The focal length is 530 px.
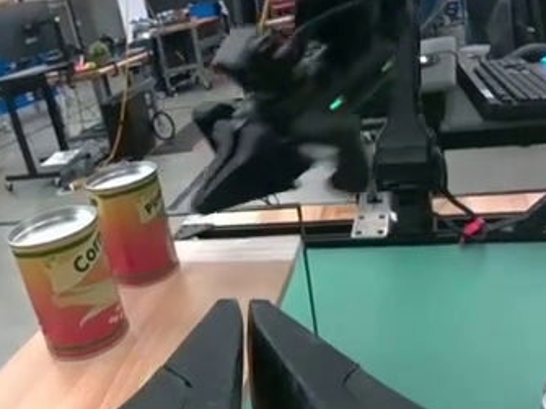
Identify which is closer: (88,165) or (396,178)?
(396,178)

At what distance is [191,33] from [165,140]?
153.8cm

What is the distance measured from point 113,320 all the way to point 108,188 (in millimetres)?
114

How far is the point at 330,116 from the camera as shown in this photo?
1.172 ft

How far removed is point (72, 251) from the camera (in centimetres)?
34.9

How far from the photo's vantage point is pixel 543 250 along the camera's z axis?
0.716 m

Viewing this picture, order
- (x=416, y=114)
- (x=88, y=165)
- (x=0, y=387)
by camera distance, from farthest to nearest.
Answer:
(x=88, y=165) → (x=416, y=114) → (x=0, y=387)

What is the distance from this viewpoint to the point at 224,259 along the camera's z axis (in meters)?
0.494

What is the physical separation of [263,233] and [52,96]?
4013 millimetres

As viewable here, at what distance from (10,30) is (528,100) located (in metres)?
3.926

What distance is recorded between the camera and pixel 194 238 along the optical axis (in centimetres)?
86.8

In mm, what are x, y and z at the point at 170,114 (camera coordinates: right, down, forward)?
(-1060, -911, 5335)

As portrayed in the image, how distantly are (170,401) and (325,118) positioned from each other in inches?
12.23

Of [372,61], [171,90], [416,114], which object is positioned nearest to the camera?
[372,61]

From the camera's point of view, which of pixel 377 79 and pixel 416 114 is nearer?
pixel 377 79

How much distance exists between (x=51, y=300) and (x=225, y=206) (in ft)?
0.479

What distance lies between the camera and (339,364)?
77mm

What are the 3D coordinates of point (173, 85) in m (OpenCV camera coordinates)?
(-1.108, -1.304, 5.765)

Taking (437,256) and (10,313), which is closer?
(437,256)

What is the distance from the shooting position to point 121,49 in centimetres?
520.2

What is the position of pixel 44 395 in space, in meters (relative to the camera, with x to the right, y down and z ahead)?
(-0.157, 0.131, 0.338)

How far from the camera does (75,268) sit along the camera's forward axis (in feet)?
1.156

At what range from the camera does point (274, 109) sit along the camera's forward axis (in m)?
0.408
